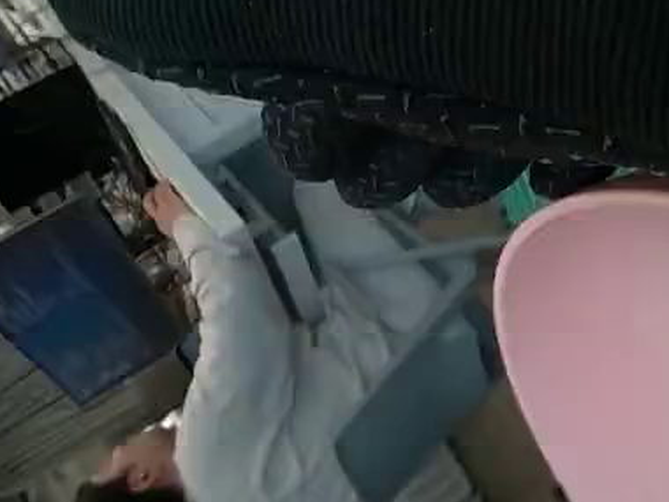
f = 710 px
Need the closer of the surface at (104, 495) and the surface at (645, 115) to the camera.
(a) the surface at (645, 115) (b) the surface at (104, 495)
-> a
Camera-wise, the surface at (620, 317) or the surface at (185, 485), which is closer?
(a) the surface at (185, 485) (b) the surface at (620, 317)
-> b
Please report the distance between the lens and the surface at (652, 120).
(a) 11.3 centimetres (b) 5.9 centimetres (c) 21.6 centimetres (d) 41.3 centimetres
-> b
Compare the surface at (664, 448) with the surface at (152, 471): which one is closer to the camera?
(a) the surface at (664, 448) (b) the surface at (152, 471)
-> a
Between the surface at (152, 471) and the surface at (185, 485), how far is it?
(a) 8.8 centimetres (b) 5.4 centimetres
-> a
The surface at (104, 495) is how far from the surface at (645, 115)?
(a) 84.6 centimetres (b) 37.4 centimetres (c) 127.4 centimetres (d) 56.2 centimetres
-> c
